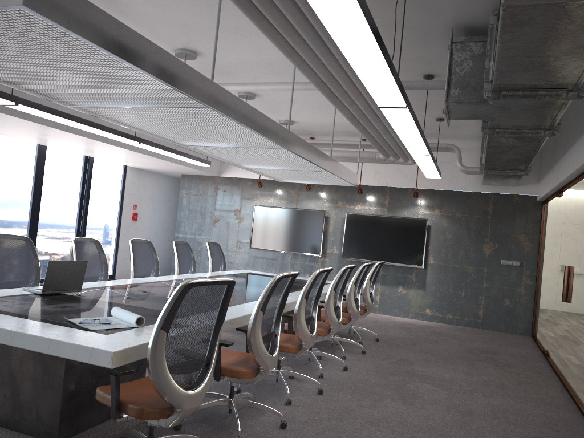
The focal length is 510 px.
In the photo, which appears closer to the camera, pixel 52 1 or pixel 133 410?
pixel 52 1

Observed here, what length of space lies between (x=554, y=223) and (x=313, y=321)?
16.1 ft

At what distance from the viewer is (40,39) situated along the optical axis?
264cm

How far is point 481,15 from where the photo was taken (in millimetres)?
4114

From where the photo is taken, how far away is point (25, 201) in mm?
8911

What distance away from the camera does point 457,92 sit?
4.34 m

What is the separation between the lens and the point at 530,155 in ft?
20.6

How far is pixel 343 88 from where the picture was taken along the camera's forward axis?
15.6 feet

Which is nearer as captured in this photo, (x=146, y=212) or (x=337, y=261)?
(x=337, y=261)

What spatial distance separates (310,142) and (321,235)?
204 centimetres

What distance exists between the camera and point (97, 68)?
121 inches

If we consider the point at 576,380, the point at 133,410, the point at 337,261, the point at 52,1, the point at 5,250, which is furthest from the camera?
the point at 337,261

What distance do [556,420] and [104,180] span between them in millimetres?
9174

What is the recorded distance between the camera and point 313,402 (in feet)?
14.3

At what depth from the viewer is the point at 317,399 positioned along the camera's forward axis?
14.6ft

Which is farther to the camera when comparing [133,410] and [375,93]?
[375,93]

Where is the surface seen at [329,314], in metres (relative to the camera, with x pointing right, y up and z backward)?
(0.39, -0.99, -5.26)

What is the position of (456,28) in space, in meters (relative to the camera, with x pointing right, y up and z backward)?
(1.44, 1.66, -4.42)

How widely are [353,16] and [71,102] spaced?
8.98 ft

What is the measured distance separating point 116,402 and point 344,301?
7889 mm

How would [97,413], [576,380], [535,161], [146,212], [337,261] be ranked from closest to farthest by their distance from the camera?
[97,413]
[576,380]
[535,161]
[337,261]
[146,212]

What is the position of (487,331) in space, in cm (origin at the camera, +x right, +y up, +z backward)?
(356, -204, -922)

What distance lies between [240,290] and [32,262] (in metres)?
2.09
